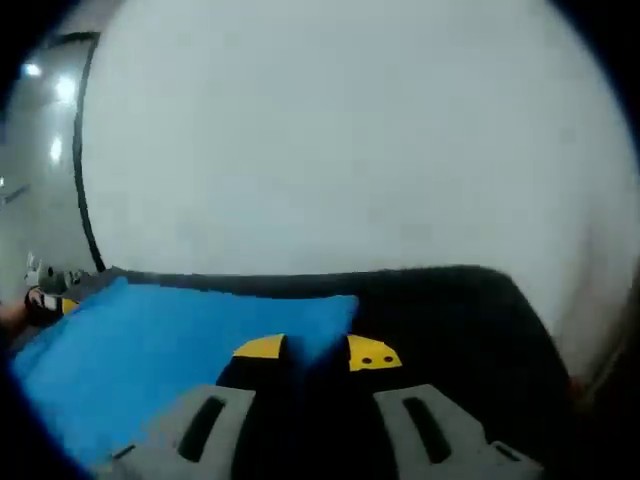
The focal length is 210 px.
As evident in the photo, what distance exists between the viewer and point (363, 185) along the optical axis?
185 mm

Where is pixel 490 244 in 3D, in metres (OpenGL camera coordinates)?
(0.172, -0.005, -0.160)

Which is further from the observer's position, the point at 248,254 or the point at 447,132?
the point at 248,254

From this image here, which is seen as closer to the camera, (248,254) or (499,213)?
(499,213)

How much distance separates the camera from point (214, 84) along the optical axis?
0.609 feet

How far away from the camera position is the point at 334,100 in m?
0.162

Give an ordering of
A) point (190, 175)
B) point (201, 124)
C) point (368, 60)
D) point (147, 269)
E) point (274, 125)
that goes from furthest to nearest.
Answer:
1. point (147, 269)
2. point (190, 175)
3. point (201, 124)
4. point (274, 125)
5. point (368, 60)

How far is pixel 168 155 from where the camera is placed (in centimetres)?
24.8

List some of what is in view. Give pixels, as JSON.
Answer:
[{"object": "bright blue cloth", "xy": [150, 350]}]

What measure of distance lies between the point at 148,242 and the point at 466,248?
543 mm

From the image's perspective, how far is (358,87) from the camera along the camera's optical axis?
150mm

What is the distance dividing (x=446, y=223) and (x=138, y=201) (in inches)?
20.58

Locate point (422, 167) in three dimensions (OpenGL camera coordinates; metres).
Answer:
(0.091, 0.063, -0.161)

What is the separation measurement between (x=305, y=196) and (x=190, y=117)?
0.663ft

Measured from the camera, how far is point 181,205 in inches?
10.68

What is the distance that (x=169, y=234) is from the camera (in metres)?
0.308

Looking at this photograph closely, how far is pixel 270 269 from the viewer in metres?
0.252
